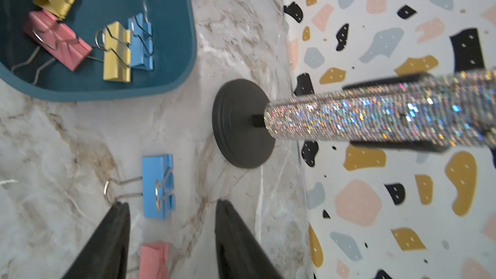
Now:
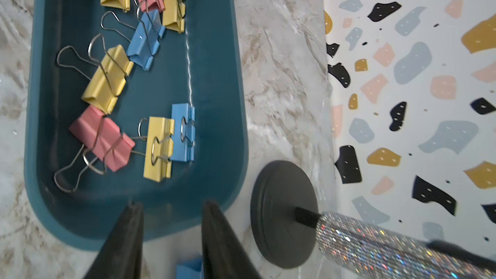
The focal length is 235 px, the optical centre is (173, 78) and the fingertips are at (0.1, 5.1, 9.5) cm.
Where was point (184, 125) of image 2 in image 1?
[141, 38]
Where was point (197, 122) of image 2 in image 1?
[154, 36]
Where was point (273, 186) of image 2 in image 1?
[231, 100]
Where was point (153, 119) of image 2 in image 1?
[109, 26]
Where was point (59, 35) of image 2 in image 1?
out of view
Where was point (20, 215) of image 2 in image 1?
out of view
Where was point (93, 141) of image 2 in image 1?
[47, 35]
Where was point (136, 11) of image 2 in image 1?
out of view
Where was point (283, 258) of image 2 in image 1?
[245, 158]
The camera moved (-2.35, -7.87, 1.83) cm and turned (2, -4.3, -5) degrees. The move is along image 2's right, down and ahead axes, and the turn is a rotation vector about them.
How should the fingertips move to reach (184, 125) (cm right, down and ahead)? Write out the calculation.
Match in image 1: (141, 38)
Lens distortion: small
Without the rotation = (141, 38) rotated by (-2, 4.3, 5) degrees = (162, 45)
Parallax in y = 45 - 125 = -80 px
Pixels from centre = 45 - 78 = -33 px
Depth = (focal length * move down - pixels from centre * move ahead) / parallax = (235 * (-7.87) - (-33) * 1.83) / (-80) = (-1849.45 - (-60.39)) / (-80) = -1789.06 / (-80) = 22.4 cm
Right of the camera ~ 1.1 cm
Down from the camera ~ 4.2 cm
From the fingertips = (right, down, depth) - fingertips = (1.1, 4.2, 22.4) - (0.1, 5.1, 9.5) = (1.0, -0.9, 12.9) cm
Between the fingers? no
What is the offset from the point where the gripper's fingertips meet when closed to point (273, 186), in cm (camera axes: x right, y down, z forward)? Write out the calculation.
Match in image 1: (231, 100)
Lens distortion: small
Without the rotation = (231, 100) rotated by (-2, 4.3, 5) degrees = (248, 115)
Parallax in y = 115 - 186 = -71 px
Pixels from centre = 115 - 78 = 37 px
Depth = (focal length * move down - pixels from centre * move ahead) / parallax = (235 * (-7.87) - 37 * 1.83) / (-71) = (-1849.45 - 67.71) / (-71) = -1917.16 / (-71) = 27.0 cm
Right of the camera ~ 11.5 cm
Down from the camera ~ 11.6 cm
From the fingertips = (right, down, depth) - fingertips = (11.5, 11.6, 27.0) - (0.1, 5.1, 9.5) = (11.4, 6.5, 17.5) cm
Between the fingers? no
